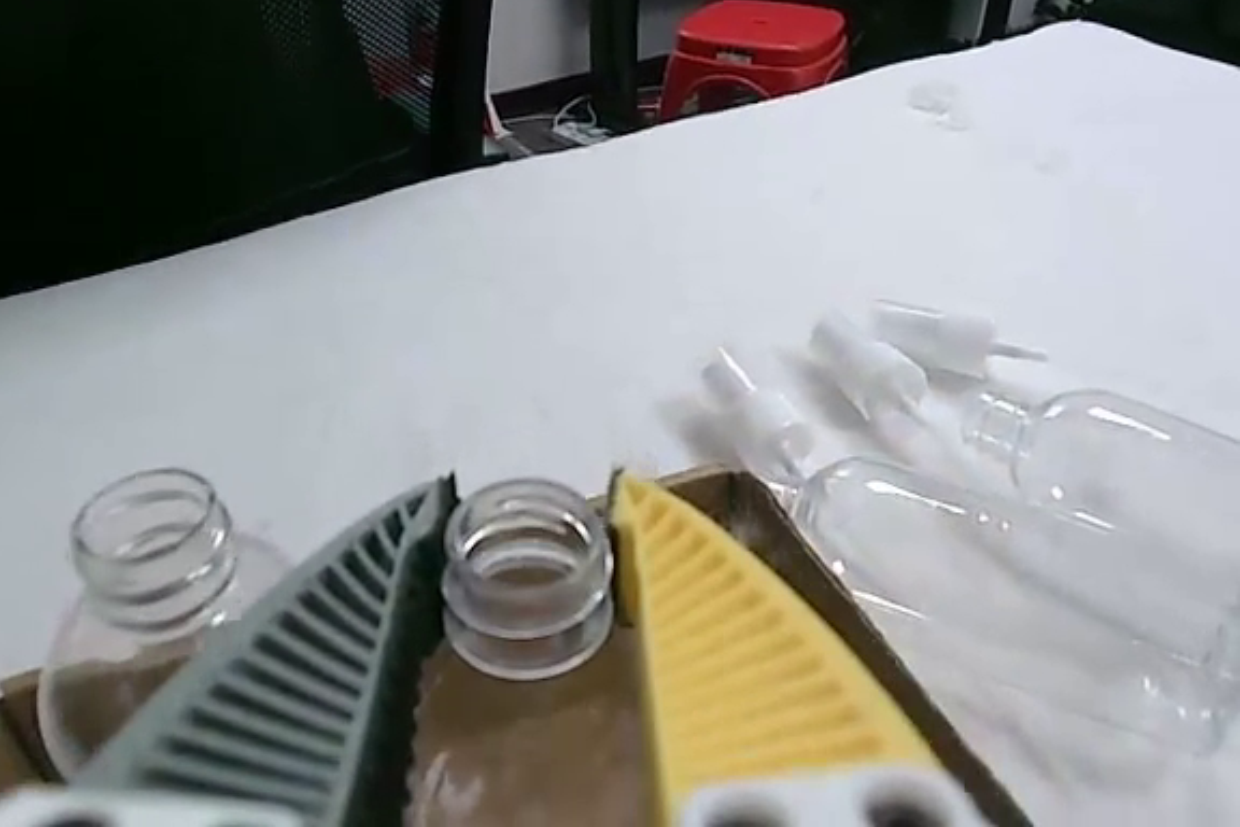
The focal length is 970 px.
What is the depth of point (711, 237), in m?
0.472
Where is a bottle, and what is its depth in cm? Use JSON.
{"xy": [1107, 623], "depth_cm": 27.0}
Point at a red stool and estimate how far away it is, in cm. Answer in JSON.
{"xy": [773, 50], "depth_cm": 172.0}
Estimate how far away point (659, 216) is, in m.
0.495
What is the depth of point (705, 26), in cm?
185.9
